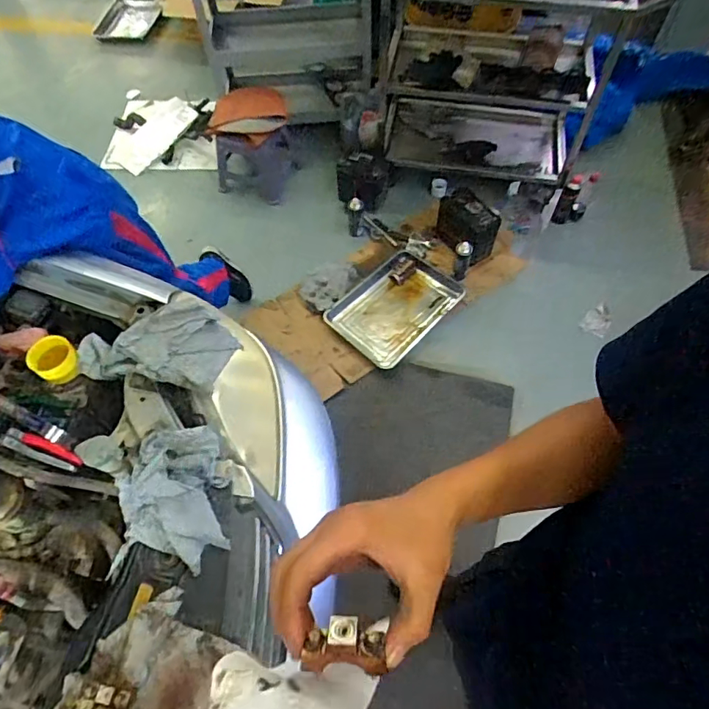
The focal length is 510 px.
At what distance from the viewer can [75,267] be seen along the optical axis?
3.087ft

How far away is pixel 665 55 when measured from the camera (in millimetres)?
1721

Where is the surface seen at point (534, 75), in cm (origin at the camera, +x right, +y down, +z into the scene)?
(54.3, -84.1, 154.8)

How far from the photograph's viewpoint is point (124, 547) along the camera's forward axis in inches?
30.12

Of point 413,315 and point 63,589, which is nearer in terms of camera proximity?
point 63,589

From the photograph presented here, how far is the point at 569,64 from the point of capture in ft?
5.23

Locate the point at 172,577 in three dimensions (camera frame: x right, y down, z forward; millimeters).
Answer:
(-269, 328, 757)

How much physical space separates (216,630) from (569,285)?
1709mm

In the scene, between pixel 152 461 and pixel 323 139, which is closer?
pixel 152 461

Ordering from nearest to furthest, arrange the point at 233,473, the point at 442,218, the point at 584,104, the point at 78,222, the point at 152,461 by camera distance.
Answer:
1. the point at 152,461
2. the point at 233,473
3. the point at 78,222
4. the point at 584,104
5. the point at 442,218

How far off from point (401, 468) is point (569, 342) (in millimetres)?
770

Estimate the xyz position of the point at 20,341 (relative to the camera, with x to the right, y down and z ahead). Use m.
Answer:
(-0.588, -0.023, 0.904)

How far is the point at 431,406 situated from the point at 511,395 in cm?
29.7

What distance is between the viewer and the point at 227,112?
199.4 cm

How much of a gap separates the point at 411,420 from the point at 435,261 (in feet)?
2.01

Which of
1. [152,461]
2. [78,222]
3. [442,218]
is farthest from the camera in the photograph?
[442,218]

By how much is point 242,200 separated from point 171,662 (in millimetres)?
2148

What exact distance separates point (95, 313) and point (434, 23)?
134.0 cm

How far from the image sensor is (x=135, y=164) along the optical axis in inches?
95.74

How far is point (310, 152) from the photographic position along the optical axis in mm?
2264

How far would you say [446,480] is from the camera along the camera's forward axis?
1.452 ft

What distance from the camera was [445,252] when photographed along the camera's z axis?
1.95 m

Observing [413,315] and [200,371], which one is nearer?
[200,371]
